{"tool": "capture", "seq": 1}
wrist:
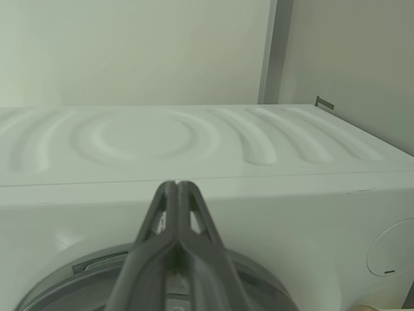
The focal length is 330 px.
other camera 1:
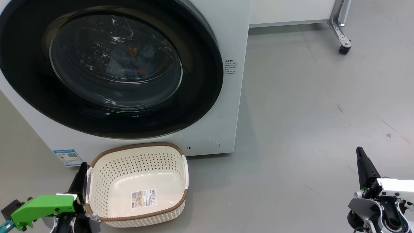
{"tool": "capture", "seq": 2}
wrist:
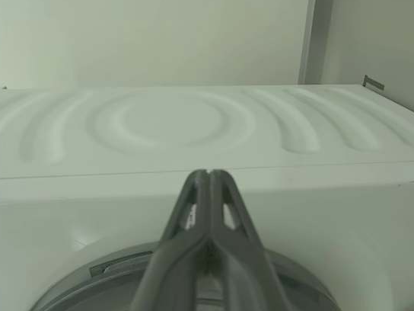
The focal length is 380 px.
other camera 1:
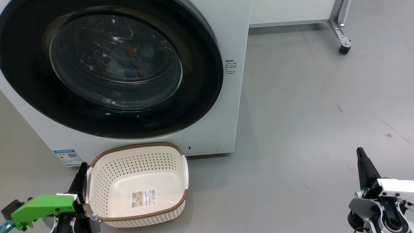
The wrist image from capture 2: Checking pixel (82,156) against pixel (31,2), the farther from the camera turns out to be pixel (31,2).
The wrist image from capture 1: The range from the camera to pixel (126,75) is 38.3 in.
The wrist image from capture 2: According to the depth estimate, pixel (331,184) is 17.0 in from the camera.
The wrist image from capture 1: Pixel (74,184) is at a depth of 16.8 in.
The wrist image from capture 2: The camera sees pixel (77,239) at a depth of 16.1 in.
